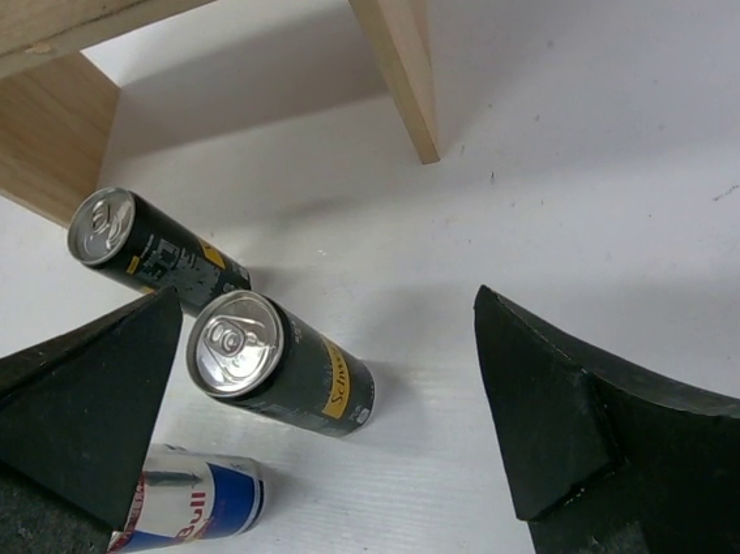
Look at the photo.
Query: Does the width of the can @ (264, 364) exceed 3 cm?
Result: yes
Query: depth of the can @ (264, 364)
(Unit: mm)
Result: 240 mm
